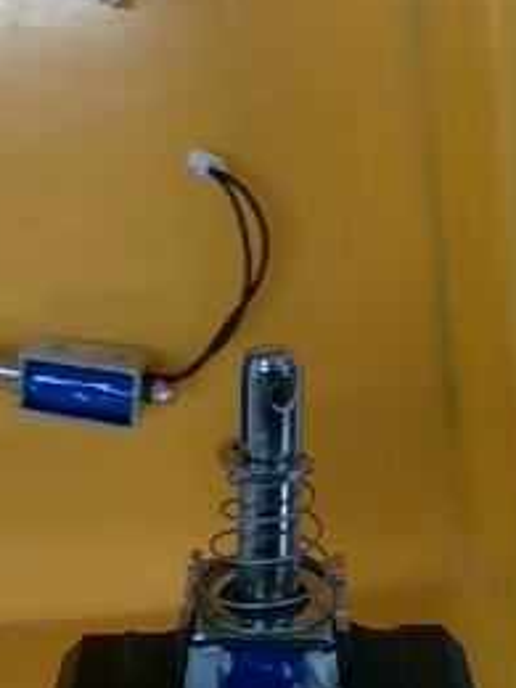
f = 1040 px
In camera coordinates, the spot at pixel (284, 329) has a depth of 26.1 centimetres.
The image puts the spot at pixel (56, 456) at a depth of 27.5 centimetres.
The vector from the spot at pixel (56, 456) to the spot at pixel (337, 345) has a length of 7.8 centimetres.
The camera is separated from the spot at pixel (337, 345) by 26.2 centimetres.
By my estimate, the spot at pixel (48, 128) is 24.5 centimetres from the camera.
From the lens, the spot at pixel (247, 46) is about 23.7 centimetres away.
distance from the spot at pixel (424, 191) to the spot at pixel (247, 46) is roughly 5.5 centimetres
